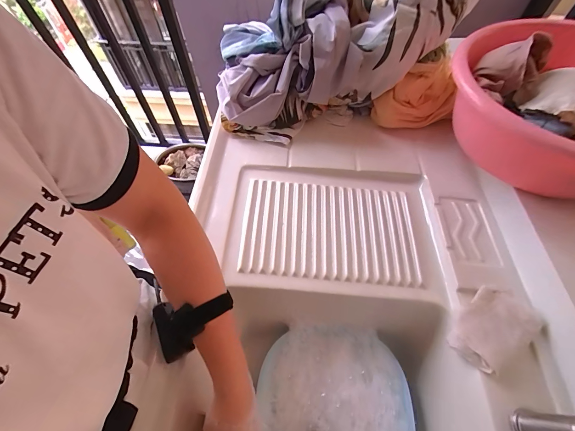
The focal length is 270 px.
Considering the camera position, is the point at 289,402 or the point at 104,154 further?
the point at 289,402

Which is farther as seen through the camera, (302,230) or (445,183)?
(445,183)

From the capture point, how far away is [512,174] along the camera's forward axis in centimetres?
43.9

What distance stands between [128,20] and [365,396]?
4.098 ft

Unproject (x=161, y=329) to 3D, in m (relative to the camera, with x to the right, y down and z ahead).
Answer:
(-0.157, 0.143, 0.341)

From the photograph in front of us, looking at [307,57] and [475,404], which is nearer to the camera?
[475,404]

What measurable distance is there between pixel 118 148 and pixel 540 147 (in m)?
0.50

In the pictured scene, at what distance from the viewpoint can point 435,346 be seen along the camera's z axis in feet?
1.43

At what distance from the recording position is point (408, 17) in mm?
487

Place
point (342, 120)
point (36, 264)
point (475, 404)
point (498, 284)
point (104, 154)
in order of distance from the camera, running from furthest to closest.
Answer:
point (342, 120) > point (498, 284) > point (475, 404) > point (104, 154) > point (36, 264)

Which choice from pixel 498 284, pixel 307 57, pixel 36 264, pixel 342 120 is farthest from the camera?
pixel 342 120

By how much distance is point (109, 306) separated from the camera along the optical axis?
0.745 feet

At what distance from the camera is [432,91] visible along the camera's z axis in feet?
1.91

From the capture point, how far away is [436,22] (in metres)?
0.50

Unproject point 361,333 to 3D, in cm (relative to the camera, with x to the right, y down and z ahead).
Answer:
(12.7, 20.5, 47.1)

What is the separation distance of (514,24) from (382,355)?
610 millimetres

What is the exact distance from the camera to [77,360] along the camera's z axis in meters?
0.19

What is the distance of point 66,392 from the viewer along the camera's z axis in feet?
0.60

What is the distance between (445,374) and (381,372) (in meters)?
0.09

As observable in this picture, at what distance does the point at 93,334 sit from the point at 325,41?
53.8 centimetres

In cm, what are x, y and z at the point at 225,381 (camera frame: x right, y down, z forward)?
(-6.8, 18.2, 29.9)

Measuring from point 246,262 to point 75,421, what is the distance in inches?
10.26

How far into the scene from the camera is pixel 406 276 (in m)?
0.44
